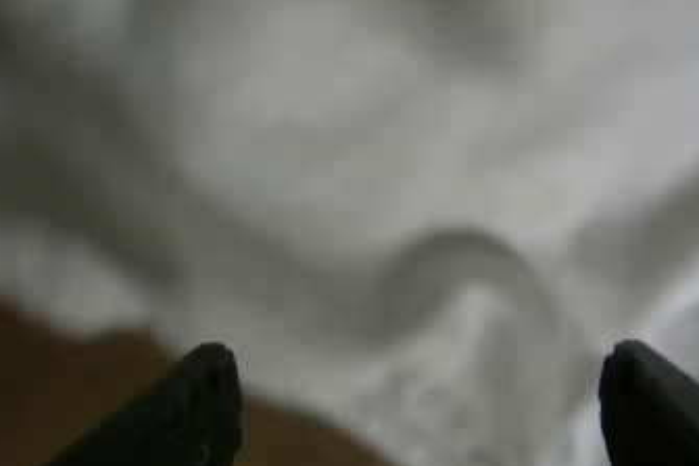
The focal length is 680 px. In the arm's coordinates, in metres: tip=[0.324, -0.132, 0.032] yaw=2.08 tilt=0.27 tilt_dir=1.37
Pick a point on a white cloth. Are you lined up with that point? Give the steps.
White cloth: pixel (414, 74)
Where the gripper would land: (374, 196)
Gap right in the picture ≈ 0.007 m
Gap up in the picture ≈ 0.026 m
Picture right, in the arm's axes = (cos(yaw), sin(yaw)) = (cos(2.08), sin(2.08)) = (-0.487, 0.873)
Picture up, in the arm's axes = (-sin(yaw), cos(yaw)) = (-0.873, -0.487)
Move = gap right × picture right + gap up × picture up = 0.007 × (-0.487, 0.873) + 0.026 × (-0.873, -0.487) = (-0.026, -0.007) m
Goal = tip + move = (0.324, -0.132) + (-0.026, -0.007) = (0.298, -0.139) m
Distance to move = √((-0.026)² + (-0.007)²) = 0.027 m
Lined up (within 0.02 m)? 0.027 ≥ 0.02, so no
